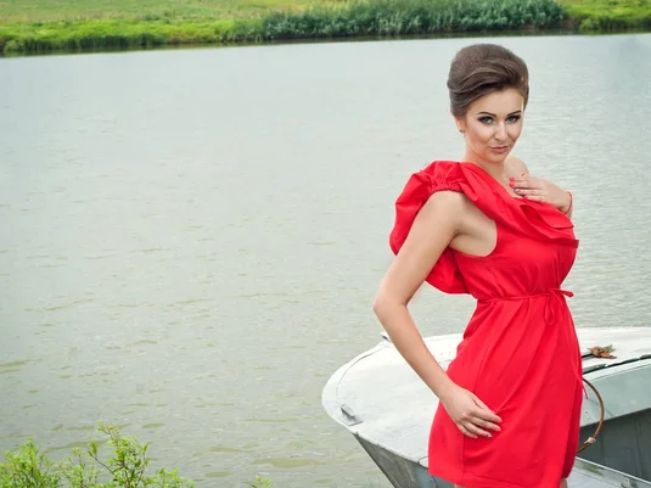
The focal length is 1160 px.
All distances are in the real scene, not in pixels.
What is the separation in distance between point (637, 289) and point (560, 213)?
8.57m

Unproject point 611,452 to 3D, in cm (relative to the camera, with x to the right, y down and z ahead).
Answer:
(96, 70, 389)

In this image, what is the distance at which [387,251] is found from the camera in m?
12.8

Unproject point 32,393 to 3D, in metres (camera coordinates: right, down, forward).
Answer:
(-2.18, 1.11, 8.64)

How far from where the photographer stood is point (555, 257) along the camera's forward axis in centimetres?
226

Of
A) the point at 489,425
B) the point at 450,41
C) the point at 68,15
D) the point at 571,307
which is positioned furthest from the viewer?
the point at 68,15

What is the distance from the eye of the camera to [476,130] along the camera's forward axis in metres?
2.27

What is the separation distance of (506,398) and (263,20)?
175 feet

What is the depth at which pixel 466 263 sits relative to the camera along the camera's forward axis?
227 centimetres

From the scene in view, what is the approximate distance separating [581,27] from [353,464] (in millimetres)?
43244

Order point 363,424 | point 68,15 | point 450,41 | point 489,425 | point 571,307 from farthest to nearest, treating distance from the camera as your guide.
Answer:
point 68,15 → point 450,41 → point 571,307 → point 363,424 → point 489,425

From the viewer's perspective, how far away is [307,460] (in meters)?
6.94

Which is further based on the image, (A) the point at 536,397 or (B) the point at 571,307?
(B) the point at 571,307

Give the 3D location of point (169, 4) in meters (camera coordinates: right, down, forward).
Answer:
(-8.32, -12.81, 61.90)

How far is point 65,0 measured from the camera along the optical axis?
207 ft

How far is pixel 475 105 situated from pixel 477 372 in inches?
20.7

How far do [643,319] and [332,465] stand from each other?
150 inches

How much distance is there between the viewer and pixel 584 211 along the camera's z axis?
14388 mm

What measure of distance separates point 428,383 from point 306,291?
29.0 feet

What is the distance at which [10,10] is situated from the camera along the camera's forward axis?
59.4 meters

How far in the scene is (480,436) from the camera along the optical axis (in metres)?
2.25

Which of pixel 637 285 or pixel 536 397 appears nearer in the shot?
pixel 536 397
